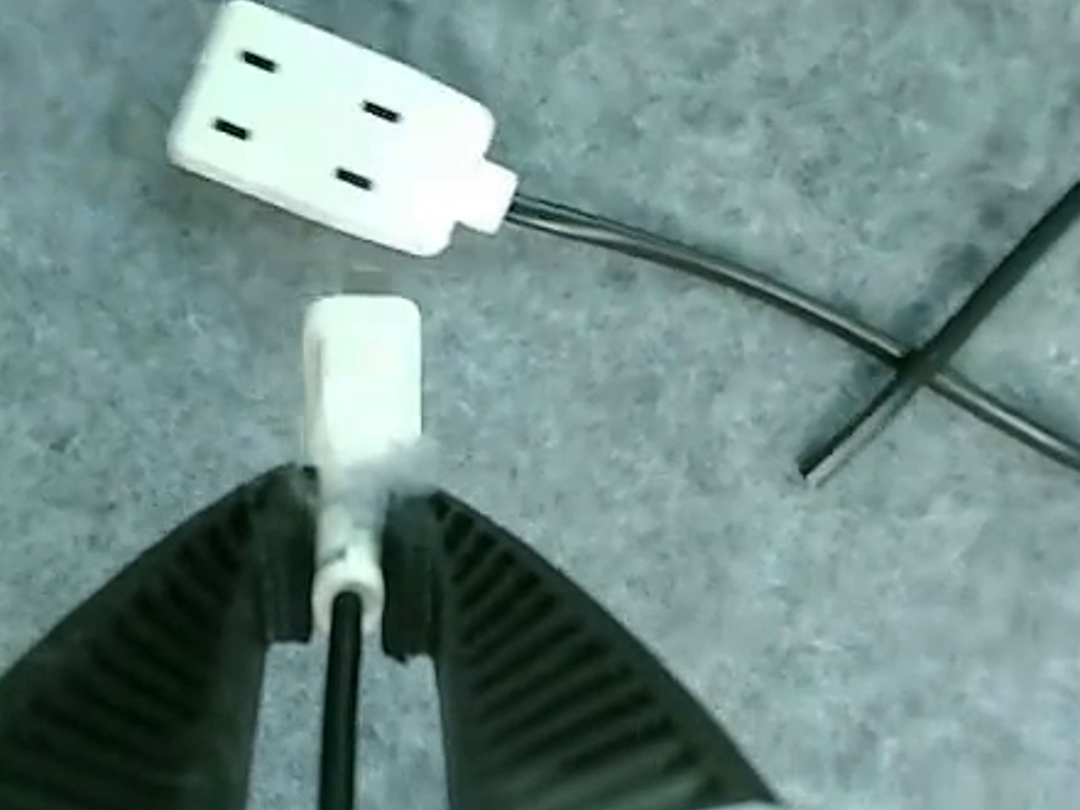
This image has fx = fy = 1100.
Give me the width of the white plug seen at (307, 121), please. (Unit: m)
Just about 0.029 meters.
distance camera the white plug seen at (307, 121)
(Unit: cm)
I'd say 18.0 centimeters.
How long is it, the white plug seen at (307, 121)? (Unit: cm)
Maybe 5.6 centimeters.
